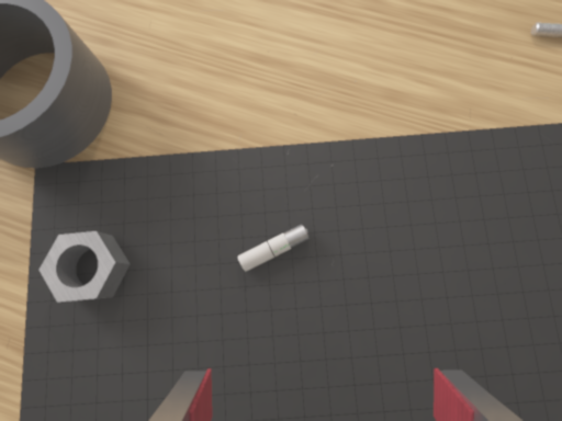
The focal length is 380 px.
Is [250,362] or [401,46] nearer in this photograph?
[250,362]

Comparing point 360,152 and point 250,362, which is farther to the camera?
point 360,152

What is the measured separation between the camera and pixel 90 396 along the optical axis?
0.725 ft

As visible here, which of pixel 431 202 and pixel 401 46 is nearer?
pixel 431 202

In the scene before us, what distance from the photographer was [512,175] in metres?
0.24

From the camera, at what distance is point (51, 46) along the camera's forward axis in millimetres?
259

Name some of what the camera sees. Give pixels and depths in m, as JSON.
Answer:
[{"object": "nut", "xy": [68, 259], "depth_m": 0.227}, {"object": "battery", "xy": [273, 248], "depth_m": 0.224}]

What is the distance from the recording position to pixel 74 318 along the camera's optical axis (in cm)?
23.0

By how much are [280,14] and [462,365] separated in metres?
0.26

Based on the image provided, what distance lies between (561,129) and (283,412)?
9.80 inches

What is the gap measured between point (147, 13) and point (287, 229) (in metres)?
0.19

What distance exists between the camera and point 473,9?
0.869 feet

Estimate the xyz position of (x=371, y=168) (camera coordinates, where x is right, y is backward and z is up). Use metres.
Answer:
(0.059, -0.243, 0.027)

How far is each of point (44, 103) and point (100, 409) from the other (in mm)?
177

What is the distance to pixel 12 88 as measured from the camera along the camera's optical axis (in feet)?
0.87

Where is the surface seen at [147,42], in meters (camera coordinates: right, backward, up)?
(-0.095, -0.268, 0.120)

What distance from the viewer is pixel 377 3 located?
0.27m

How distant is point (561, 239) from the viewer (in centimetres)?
23.0
